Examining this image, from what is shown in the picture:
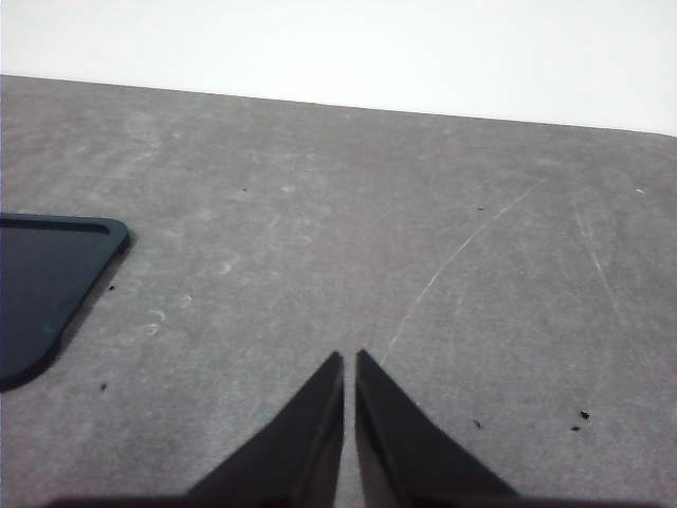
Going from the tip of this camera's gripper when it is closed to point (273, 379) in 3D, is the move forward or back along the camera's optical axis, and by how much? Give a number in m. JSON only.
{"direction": "forward", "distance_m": 0.143}

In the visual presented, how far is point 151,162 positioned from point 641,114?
2.165ft

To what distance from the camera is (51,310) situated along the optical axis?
287mm

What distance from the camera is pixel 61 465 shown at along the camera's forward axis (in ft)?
0.70

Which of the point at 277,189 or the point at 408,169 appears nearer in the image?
the point at 277,189

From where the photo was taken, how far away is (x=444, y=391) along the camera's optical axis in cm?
26.9

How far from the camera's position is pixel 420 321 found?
1.042ft

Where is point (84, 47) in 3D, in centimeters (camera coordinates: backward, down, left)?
(-64.9, -27.9, 35.7)

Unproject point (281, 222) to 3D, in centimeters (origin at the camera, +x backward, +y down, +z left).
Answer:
(-40.9, -2.6, 5.6)

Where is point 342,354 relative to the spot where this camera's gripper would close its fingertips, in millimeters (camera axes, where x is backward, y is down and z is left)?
(-163, 31, 4)

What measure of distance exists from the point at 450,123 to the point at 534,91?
0.12 m

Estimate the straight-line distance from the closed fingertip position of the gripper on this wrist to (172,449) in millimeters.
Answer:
147

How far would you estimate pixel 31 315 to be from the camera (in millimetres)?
282

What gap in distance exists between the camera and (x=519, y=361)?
0.29 m

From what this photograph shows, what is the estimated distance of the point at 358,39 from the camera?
63.7 cm

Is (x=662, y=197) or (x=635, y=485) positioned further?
(x=662, y=197)

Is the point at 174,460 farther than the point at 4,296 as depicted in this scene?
No

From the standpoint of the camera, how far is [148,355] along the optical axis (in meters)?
0.27

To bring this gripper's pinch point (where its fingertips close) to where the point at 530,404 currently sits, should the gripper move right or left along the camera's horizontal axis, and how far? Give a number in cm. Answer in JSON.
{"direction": "right", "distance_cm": 10.1}

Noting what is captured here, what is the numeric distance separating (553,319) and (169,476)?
10.14 inches

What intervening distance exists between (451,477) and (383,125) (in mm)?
614

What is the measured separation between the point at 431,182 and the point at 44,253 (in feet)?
1.16

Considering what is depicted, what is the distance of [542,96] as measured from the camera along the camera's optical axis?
67.6 centimetres

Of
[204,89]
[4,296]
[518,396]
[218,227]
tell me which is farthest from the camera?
[204,89]

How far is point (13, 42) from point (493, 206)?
0.67m

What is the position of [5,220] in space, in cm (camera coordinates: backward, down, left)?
(-36.0, -2.4, 25.7)

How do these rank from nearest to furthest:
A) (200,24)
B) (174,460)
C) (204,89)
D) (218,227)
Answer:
(174,460)
(218,227)
(200,24)
(204,89)
